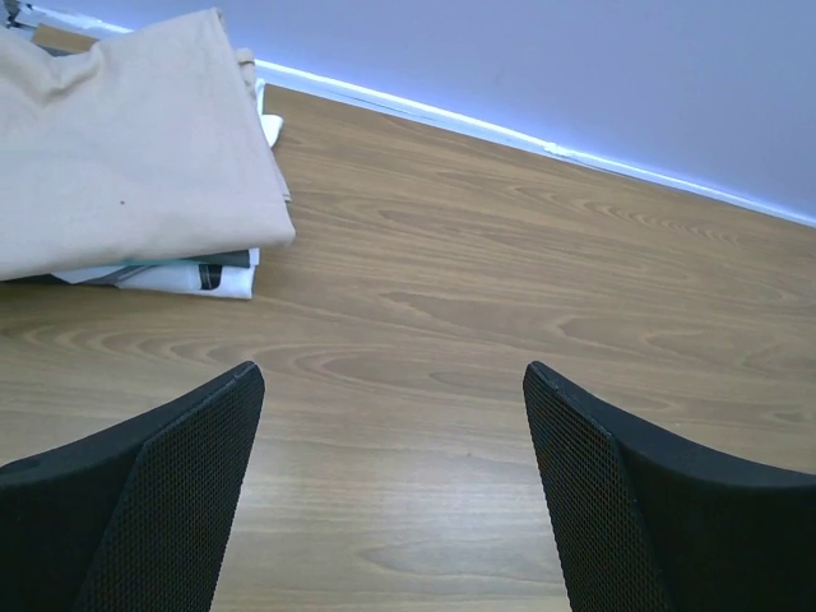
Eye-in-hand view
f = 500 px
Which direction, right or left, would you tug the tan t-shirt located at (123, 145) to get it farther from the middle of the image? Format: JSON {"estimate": "left"}
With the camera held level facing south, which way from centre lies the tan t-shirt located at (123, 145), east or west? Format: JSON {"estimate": "east"}
